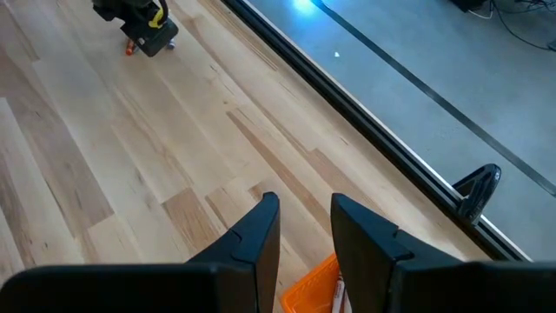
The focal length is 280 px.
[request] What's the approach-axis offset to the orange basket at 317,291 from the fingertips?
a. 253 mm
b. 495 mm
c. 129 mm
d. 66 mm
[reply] c. 129 mm
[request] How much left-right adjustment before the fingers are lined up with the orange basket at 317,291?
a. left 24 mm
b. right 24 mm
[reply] b. right 24 mm
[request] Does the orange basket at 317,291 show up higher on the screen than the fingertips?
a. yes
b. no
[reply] b. no
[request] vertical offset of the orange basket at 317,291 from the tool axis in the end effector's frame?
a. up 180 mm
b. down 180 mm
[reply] b. down 180 mm
